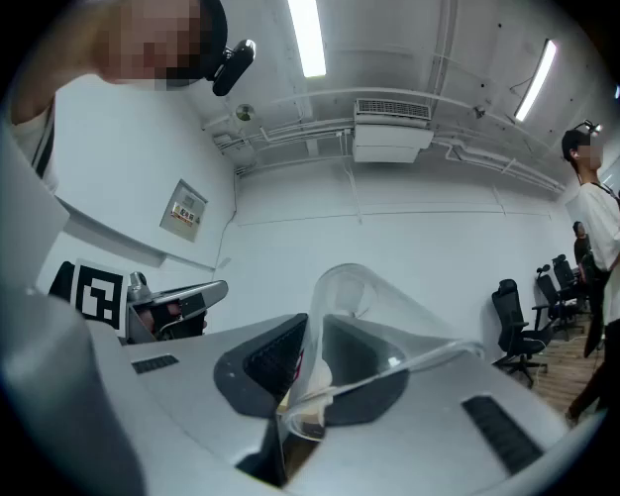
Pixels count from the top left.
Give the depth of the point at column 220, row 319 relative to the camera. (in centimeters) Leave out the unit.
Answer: 160.2
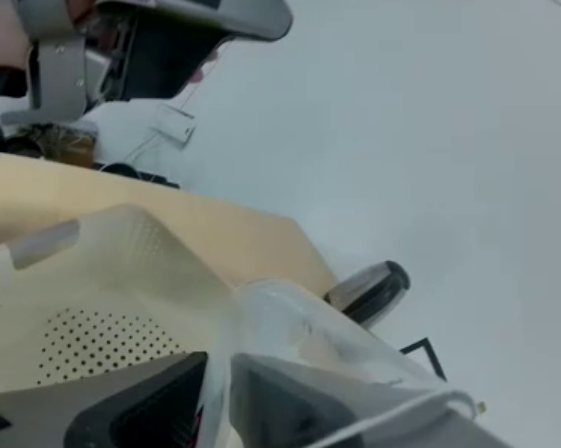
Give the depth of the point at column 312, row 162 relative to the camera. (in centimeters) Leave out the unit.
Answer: 99.4
